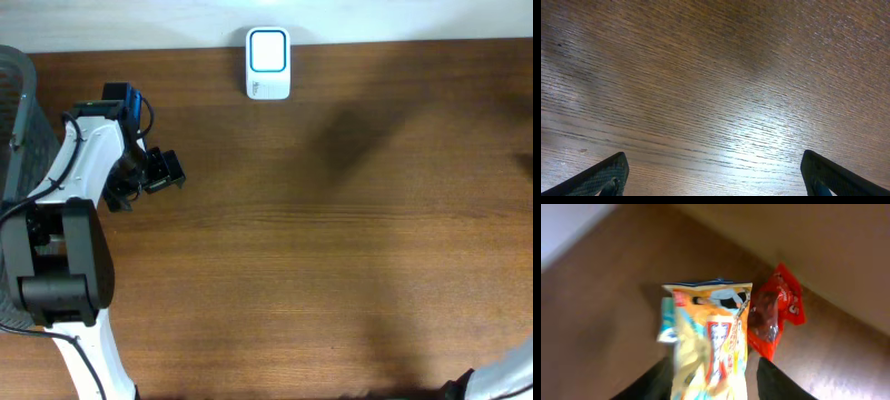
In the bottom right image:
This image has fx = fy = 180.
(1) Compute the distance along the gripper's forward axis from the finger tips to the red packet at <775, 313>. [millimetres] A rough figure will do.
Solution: 176 millimeters
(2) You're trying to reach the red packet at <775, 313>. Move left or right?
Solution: right
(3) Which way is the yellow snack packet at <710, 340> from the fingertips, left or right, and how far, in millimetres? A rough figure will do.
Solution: left 5 millimeters
